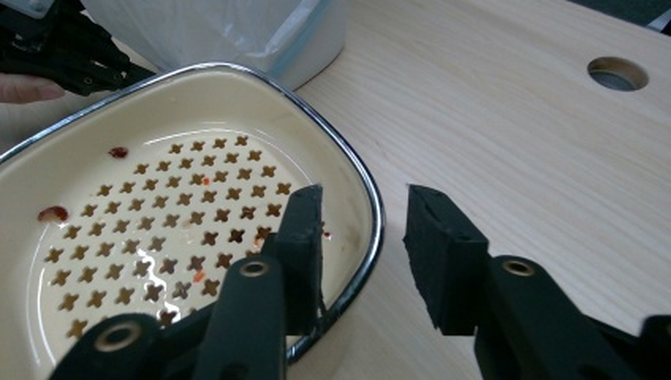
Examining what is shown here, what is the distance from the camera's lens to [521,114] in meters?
0.301

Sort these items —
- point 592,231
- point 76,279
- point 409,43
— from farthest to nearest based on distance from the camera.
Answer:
point 409,43, point 592,231, point 76,279

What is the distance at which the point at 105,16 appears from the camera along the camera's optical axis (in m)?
0.243

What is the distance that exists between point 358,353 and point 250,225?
0.118m

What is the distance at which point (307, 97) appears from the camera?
0.333m

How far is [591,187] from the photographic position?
10.08 inches

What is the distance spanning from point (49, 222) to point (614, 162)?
36.8cm

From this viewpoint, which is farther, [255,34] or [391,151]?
[391,151]

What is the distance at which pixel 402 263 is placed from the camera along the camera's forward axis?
236 mm

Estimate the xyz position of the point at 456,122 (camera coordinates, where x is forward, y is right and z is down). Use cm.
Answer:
(30.1, 10.7, -5.9)

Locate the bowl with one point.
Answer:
[119,151]

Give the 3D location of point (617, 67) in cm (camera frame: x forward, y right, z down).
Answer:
(32.8, 27.2, -11.8)

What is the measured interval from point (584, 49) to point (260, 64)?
31.9cm

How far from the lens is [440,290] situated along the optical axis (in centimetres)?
7.7

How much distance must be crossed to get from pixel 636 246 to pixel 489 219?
0.094m

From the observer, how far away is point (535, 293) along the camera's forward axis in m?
0.062

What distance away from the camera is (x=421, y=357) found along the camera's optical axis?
0.668 feet

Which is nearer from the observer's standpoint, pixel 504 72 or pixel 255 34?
pixel 255 34
